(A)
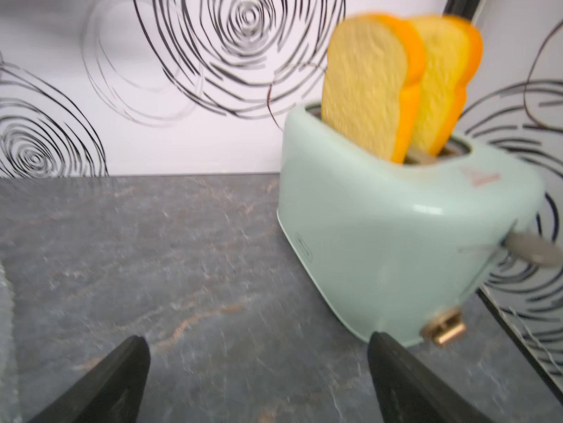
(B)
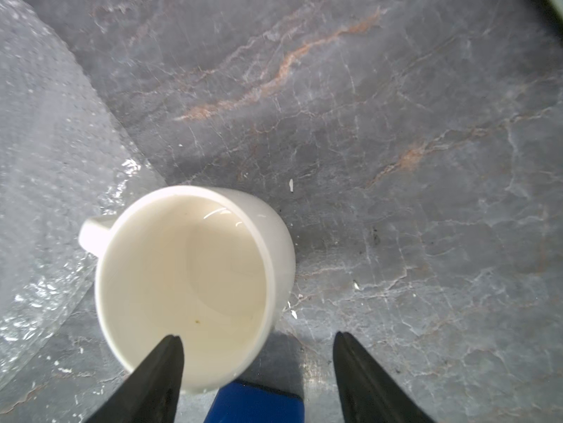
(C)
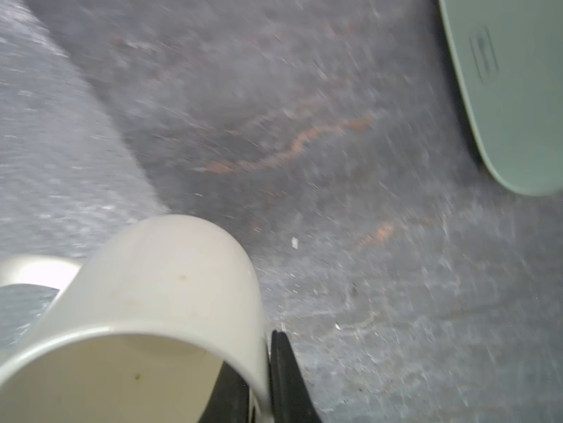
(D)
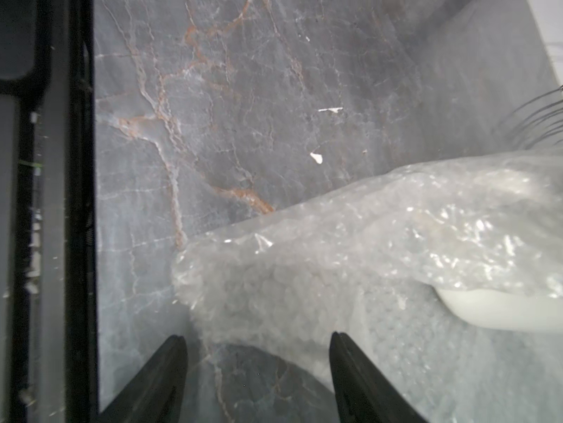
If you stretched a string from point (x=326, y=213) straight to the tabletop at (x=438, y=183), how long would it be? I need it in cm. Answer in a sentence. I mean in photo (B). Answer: The segment joining point (x=326, y=213) and the tabletop at (x=438, y=183) has a length of 7.7 centimetres.
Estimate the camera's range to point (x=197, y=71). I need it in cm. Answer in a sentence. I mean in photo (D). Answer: The image puts point (x=197, y=71) at a depth of 14.4 centimetres.
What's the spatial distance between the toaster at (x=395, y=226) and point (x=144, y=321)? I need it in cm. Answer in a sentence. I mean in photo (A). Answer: The segment joining the toaster at (x=395, y=226) and point (x=144, y=321) has a length of 25.6 centimetres.
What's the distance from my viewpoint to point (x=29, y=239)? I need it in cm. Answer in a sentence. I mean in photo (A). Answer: Point (x=29, y=239) appears at a camera distance of 30.9 centimetres.
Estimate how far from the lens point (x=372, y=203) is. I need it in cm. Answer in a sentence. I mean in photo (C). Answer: The distance between the lens and point (x=372, y=203) is 23.2 centimetres.
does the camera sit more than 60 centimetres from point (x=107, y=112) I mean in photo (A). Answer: No
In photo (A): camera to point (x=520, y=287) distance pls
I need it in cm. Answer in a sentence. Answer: The image puts point (x=520, y=287) at a depth of 31.6 centimetres.
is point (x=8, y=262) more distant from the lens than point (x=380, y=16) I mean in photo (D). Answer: No
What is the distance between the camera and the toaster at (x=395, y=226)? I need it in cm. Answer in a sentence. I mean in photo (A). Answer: In camera coordinates, the toaster at (x=395, y=226) has a depth of 16.3 centimetres.
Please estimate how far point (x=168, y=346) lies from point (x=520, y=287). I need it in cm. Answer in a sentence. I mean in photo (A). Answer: The distance of point (x=168, y=346) from point (x=520, y=287) is about 40.9 centimetres.
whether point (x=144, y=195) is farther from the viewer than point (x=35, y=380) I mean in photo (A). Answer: Yes
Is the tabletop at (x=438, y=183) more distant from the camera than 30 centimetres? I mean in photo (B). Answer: No
